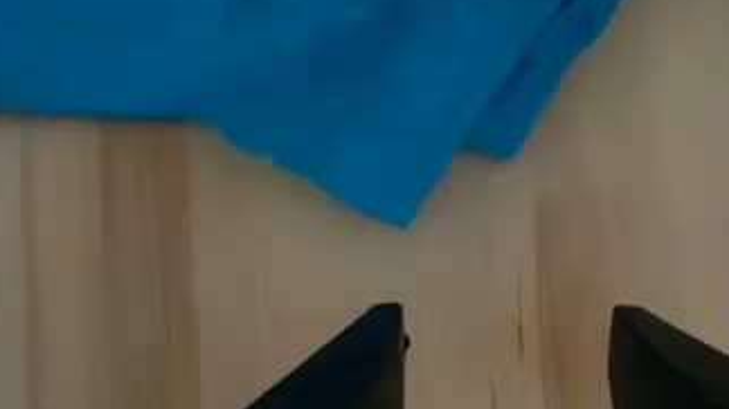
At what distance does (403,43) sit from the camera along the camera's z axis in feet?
0.77

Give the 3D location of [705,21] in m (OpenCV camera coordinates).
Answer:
(0.117, -0.063, 0.237)

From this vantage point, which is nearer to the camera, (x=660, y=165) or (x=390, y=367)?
(x=390, y=367)

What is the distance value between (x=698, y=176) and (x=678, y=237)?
0.071ft

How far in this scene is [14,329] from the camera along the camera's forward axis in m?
0.24

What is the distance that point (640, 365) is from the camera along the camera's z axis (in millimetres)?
89

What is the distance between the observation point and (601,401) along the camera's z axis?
8.89 inches

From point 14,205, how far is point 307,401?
0.663 ft

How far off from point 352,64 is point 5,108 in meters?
0.11

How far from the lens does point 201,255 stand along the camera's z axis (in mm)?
241

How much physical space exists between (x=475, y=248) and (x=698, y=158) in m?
0.08

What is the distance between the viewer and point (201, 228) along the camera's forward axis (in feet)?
0.79

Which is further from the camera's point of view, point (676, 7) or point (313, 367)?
point (676, 7)

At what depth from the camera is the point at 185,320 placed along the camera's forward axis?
23.9cm

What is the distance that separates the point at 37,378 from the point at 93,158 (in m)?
0.07

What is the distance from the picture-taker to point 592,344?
0.23 m

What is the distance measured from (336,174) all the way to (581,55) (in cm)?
9.1

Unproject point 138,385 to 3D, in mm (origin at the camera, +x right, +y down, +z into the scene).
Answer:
(-70, 57, 238)

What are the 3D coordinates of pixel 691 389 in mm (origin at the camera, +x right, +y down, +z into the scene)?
(35, 20, 74)

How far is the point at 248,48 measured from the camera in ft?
0.78
